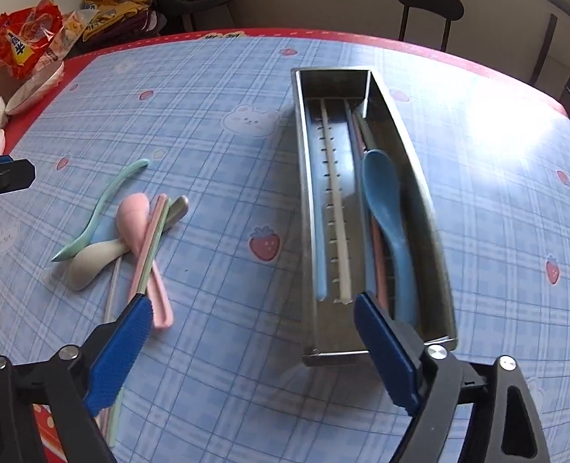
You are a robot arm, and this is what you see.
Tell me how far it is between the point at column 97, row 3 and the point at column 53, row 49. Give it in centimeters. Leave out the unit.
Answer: 30.9
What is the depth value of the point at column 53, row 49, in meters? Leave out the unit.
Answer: 0.479
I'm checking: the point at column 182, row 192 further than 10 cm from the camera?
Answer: Yes
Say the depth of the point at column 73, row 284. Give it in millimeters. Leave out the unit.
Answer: 210
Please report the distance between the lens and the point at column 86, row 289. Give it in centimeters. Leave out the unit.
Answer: 21.5
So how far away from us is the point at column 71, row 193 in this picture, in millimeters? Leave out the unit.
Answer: 274
